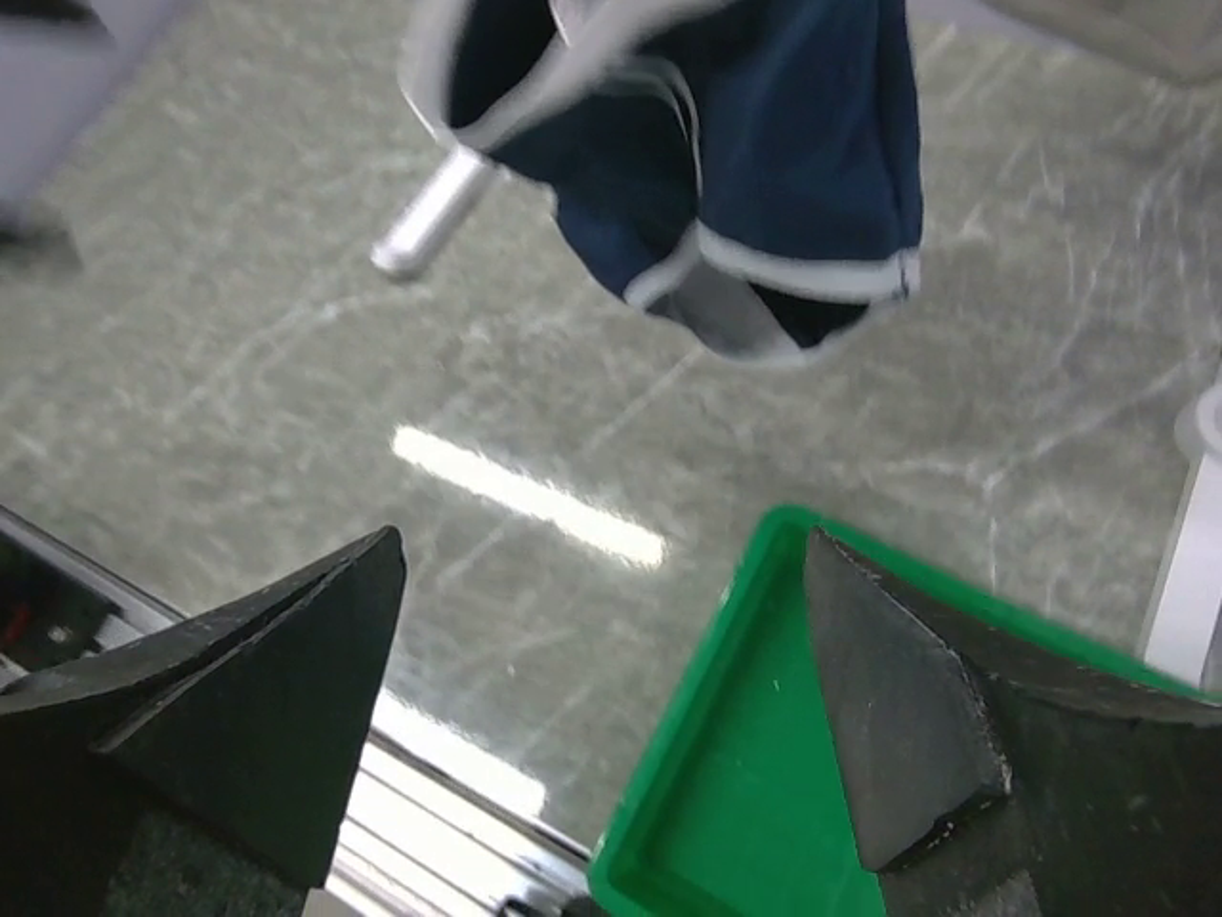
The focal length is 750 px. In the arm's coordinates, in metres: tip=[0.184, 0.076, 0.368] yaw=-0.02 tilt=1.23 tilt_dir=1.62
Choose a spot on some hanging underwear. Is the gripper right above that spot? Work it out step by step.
Hanging underwear: pixel (764, 134)
Spot straight below the gripper: (723, 669)
Gap right in the picture ≈ 0.039 m
Gap up in the picture ≈ 0.113 m
Picture right, in the arm's axes = (cos(yaw), sin(yaw)) = (cos(-0.02), sin(-0.02)) = (1.000, -0.020)
Picture up, in the arm's axes = (-sin(yaw), cos(yaw)) = (0.020, 1.000)
Move = gap right × picture right + gap up × picture up = 0.039 × (1.000, -0.020) + 0.113 × (0.020, 1.000) = (0.041, 0.112) m
Goal = tip + move = (0.184, 0.076) + (0.041, 0.112) = (0.225, 0.188) m
Distance to move = √(0.041² + 0.112²) = 0.119 m
Lined up (within 0.02 m)? 0.119 ≥ 0.02, so no
